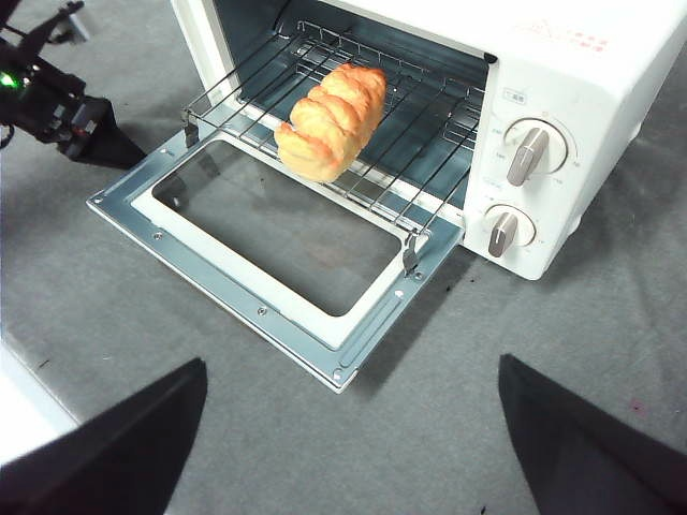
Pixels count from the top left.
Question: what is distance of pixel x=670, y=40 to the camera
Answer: Estimated at 0.256 m.

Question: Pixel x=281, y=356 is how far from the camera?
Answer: Looks like 0.386 m.

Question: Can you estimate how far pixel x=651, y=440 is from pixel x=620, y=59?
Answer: Roughly 0.214 m in a straight line.

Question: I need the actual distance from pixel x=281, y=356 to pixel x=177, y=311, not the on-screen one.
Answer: The distance is about 0.103 m.

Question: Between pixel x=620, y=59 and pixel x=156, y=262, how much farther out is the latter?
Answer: Looks like 0.211 m.

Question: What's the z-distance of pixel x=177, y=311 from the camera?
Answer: The depth is 0.414 m.

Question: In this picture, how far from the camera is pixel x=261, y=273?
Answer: 0.387 m, roughly.

